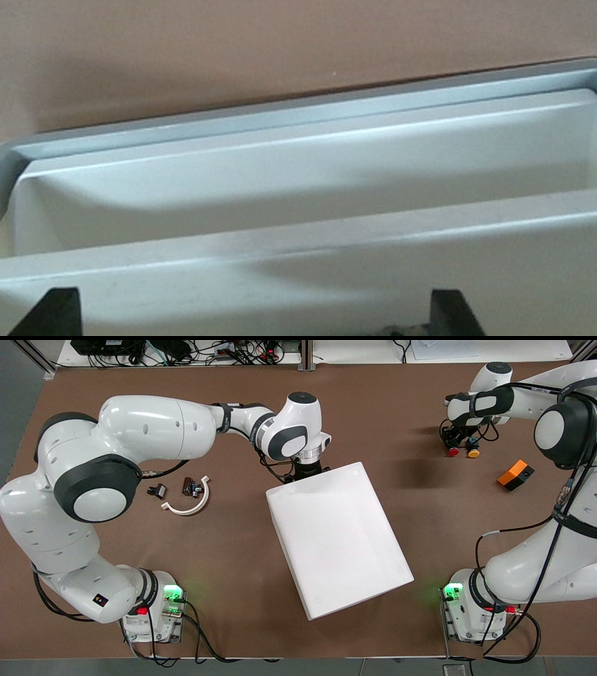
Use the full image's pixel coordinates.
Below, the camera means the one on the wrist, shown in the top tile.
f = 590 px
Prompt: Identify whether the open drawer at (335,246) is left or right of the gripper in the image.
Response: right

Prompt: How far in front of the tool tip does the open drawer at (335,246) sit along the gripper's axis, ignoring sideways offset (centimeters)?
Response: 2.8

